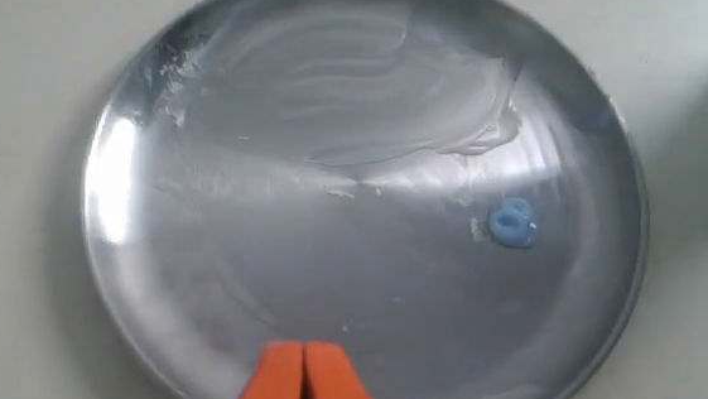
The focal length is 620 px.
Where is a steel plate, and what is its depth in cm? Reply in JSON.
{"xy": [216, 304], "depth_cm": 27.6}
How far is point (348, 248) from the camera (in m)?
0.289
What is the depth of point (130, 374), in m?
0.266
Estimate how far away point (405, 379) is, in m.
0.265
